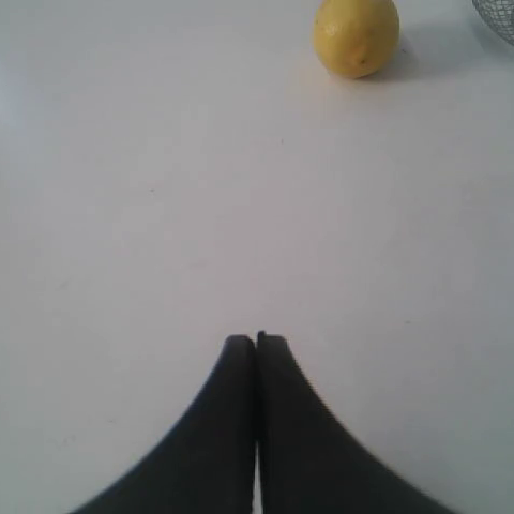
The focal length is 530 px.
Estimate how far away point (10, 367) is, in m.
0.25
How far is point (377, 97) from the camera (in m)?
0.34
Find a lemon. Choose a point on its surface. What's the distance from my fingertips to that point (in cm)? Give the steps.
Where the fingertips would meet: pixel (255, 373), depth ≈ 12.0 cm
Lemon: pixel (354, 31), depth ≈ 32.0 cm
Ahead = object depth - fingertip depth = 32.0 - 12.0 = 20.0 cm
Right of the fingertips ≈ 6.3 cm
Down from the fingertips ≈ -15.4 cm
Distance = sqrt(ahead^2 + right^2 + down^2) = sqrt(20.0^2 + 6.3^2 + (-15.4)^2) = 26.0 cm
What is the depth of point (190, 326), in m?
0.25
